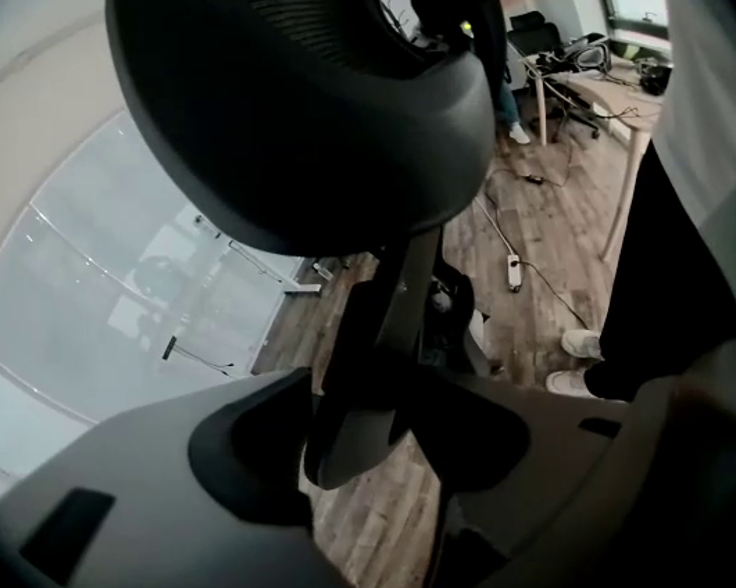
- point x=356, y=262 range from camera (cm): 179.5
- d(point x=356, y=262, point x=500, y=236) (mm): 1135
